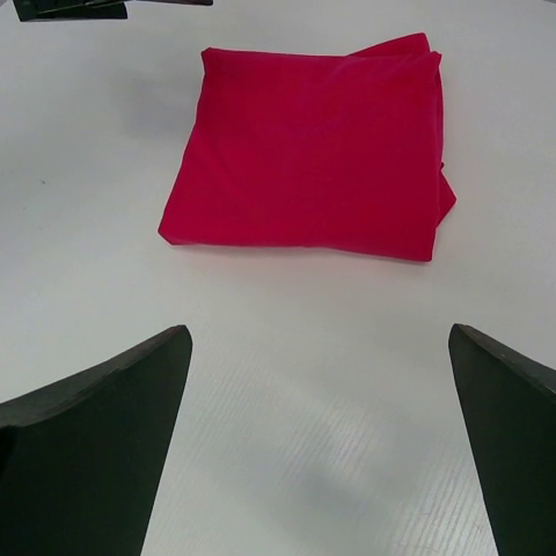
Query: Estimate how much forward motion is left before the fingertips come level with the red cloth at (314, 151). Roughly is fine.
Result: 26 cm
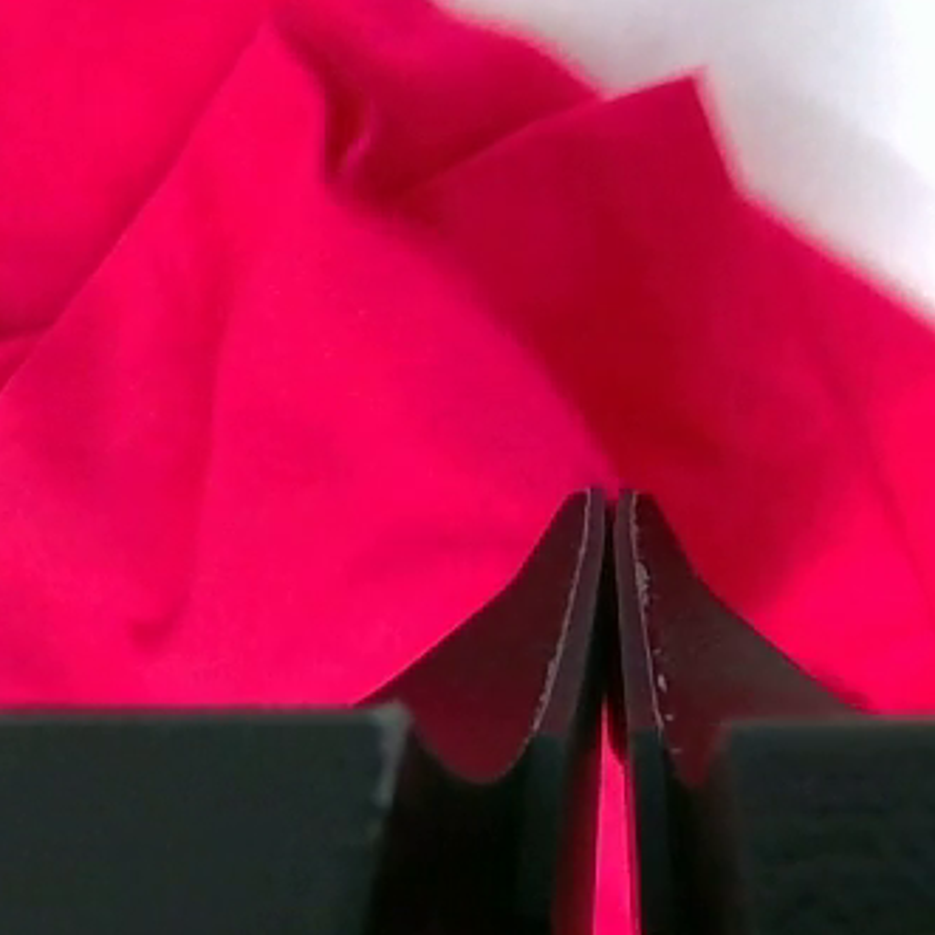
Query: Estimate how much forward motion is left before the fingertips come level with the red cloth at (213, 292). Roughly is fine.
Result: 5 cm
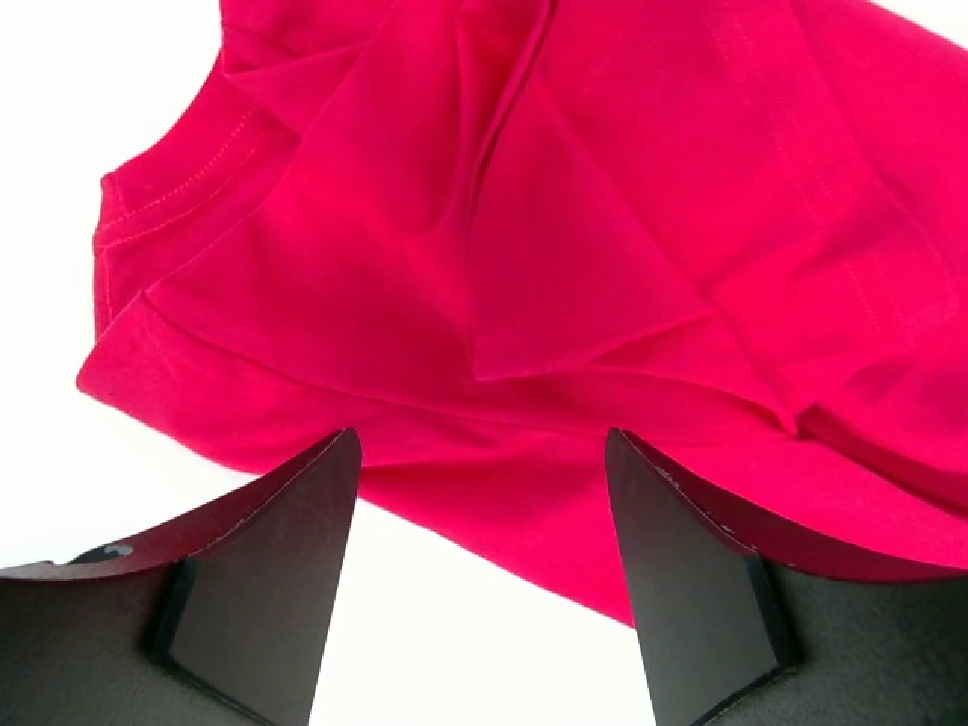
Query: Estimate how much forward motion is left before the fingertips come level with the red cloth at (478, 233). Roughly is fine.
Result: 8 cm
